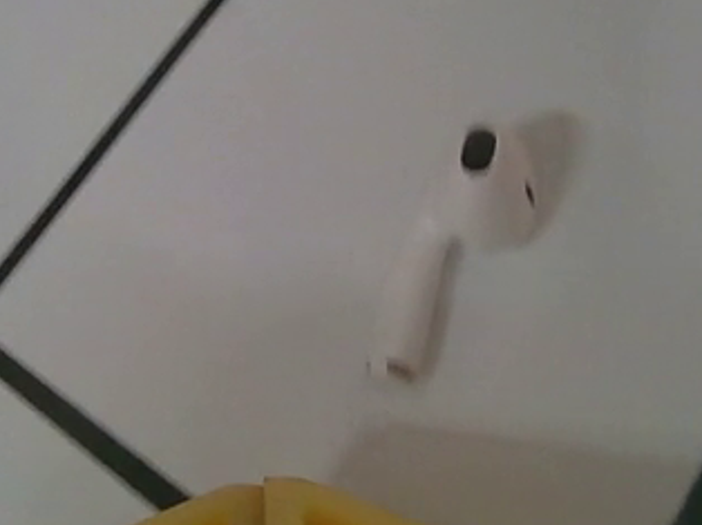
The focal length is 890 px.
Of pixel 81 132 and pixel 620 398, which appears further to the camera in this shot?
pixel 81 132

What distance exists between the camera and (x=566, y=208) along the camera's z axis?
0.112m

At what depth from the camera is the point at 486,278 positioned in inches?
4.37

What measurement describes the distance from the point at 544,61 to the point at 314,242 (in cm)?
4.0

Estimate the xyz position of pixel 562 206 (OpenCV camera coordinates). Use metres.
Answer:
(0.026, -0.007, 0.112)

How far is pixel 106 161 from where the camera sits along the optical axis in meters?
0.139

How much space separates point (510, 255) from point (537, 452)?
2.4cm

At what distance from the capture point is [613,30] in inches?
4.82

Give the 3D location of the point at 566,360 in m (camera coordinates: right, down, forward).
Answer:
(0.024, 0.011, 0.103)

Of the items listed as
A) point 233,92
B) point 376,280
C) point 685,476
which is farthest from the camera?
point 233,92

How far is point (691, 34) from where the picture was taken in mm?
118

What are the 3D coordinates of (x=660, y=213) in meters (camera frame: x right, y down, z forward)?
(0.036, -0.006, 0.108)

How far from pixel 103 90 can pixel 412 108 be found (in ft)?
0.184

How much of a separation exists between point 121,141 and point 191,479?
5.9 cm

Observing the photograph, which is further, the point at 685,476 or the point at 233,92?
the point at 233,92

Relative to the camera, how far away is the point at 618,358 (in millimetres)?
102

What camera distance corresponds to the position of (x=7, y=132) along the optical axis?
0.150m

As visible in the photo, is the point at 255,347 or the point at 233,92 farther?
the point at 233,92

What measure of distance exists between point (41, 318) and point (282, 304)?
0.039 m

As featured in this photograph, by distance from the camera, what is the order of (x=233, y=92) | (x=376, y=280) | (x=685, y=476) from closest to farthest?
(x=685, y=476)
(x=376, y=280)
(x=233, y=92)

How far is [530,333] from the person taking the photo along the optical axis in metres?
0.106

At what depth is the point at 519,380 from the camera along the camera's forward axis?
0.104 metres
